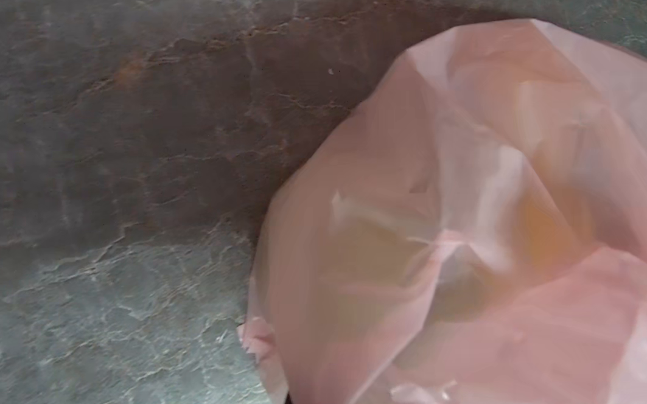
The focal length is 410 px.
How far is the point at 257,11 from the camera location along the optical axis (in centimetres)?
22.3

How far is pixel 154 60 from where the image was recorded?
20.5cm

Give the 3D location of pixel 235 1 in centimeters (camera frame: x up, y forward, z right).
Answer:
(10.5, 21.9, -4.9)

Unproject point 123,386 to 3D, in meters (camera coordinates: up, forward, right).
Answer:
(-0.079, 0.196, -0.093)

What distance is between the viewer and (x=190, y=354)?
0.675 ft

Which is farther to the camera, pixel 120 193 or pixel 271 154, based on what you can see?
pixel 271 154

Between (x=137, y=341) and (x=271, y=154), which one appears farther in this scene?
(x=271, y=154)

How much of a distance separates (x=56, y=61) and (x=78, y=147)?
0.041m

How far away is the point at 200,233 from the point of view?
0.209 metres

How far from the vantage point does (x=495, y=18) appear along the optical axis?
276mm

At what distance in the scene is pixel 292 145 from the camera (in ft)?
0.742

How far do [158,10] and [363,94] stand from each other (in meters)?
0.121

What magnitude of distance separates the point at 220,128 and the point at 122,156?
0.161ft

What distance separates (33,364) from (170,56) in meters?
0.148

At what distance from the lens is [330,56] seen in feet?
0.774

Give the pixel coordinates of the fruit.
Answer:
(550, 233)

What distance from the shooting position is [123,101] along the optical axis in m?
0.199
